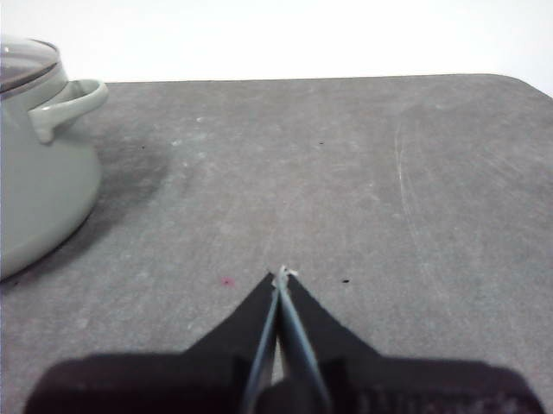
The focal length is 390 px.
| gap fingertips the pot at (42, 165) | 23.1cm |
